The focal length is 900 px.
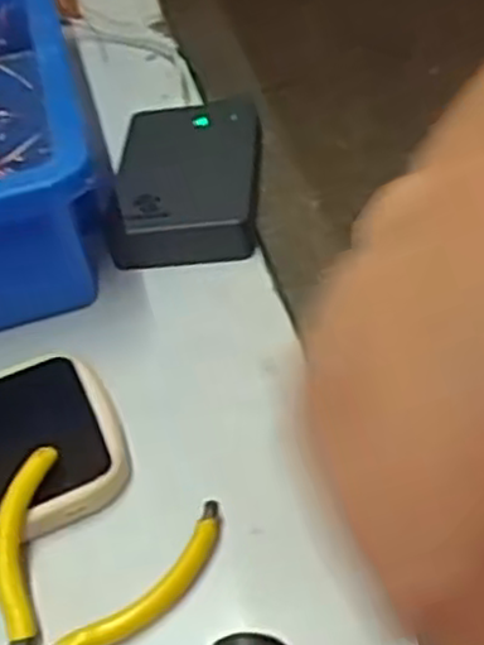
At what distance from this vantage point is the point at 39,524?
1.060ft

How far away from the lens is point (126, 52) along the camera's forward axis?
565 mm

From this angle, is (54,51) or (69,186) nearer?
(69,186)

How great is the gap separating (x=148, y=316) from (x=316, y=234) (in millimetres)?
1192

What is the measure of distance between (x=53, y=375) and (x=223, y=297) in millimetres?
83

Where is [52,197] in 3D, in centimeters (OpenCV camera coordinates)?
(-7.2, -4.7, 35.9)

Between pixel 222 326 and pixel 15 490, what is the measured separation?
117 mm

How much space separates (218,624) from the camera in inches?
11.48

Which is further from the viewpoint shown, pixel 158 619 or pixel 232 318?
pixel 232 318

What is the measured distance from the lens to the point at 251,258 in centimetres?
41.4

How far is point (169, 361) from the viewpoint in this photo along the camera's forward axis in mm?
382

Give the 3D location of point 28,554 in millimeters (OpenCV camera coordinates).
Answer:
(-76, 83, 324)

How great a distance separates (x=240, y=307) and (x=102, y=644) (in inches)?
6.49

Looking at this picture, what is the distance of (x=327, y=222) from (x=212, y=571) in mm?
1325

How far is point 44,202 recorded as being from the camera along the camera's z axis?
0.361 meters

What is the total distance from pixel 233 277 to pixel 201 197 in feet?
0.129

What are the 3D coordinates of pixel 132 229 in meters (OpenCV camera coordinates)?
(-0.048, -0.041, 0.414)

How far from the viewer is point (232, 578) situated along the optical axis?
0.302 m

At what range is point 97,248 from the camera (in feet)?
1.397

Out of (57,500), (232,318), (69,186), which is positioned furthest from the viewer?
(232,318)

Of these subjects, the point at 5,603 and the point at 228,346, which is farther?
the point at 228,346

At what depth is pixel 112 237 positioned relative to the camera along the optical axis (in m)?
0.421

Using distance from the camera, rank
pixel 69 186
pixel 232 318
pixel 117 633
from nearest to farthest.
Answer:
pixel 117 633 < pixel 69 186 < pixel 232 318
